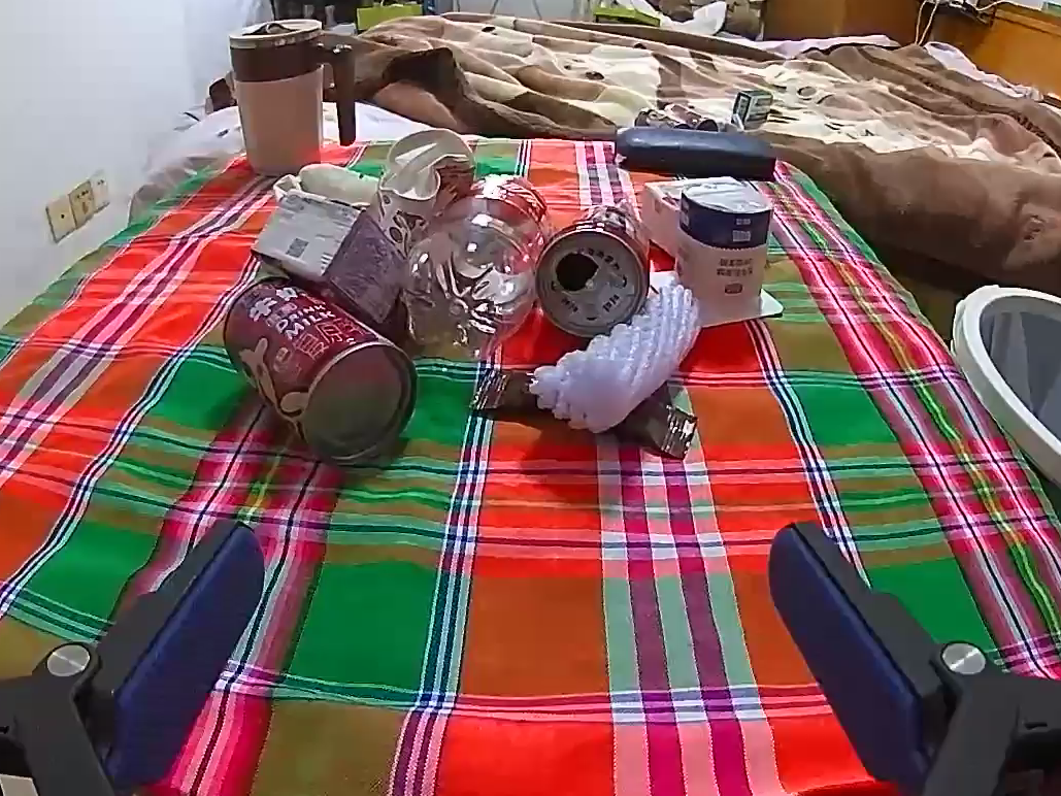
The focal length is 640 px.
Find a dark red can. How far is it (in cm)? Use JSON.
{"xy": [340, 382], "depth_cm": 21.9}
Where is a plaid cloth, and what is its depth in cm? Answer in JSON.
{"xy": [518, 637], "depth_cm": 17.3}
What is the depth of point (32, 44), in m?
0.986
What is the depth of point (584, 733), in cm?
14.3
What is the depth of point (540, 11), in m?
2.564
